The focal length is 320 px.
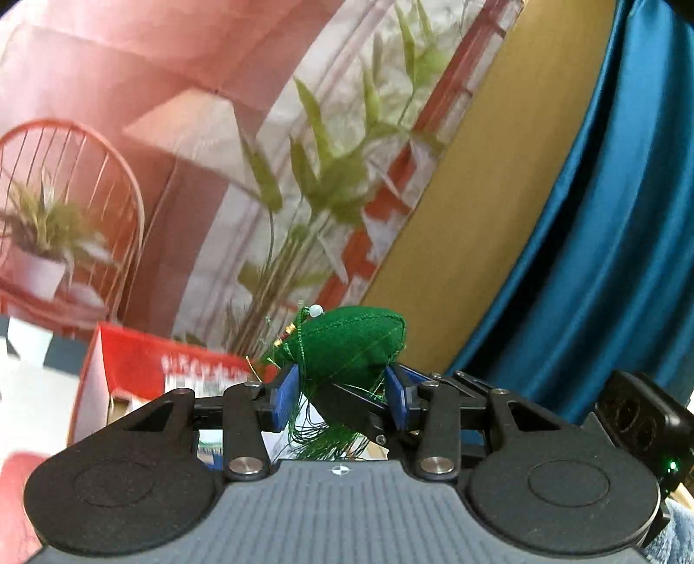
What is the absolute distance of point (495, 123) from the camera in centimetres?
64.4

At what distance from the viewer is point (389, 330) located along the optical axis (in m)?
0.14

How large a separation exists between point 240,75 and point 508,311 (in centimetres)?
74.4

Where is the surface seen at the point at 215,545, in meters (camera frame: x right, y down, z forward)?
(-0.020, 0.040, 0.036)

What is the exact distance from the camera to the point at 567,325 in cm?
51.6

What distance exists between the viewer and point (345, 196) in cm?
62.7

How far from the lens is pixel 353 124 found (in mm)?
564

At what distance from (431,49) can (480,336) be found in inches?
26.36

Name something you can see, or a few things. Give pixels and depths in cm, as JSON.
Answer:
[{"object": "red strawberry box", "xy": [143, 378], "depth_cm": 34.1}]

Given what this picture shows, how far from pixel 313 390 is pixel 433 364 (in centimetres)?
71.4

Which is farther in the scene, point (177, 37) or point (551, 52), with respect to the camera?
point (551, 52)

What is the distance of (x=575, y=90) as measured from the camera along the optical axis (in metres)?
0.61

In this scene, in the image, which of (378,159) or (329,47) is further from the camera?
(378,159)

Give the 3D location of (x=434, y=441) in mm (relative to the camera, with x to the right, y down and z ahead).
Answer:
(21, 35, 67)

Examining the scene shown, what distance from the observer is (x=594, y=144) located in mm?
568

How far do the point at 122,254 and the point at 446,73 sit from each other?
762 millimetres

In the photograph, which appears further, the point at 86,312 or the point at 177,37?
the point at 86,312

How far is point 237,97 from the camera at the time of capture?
0.45 m
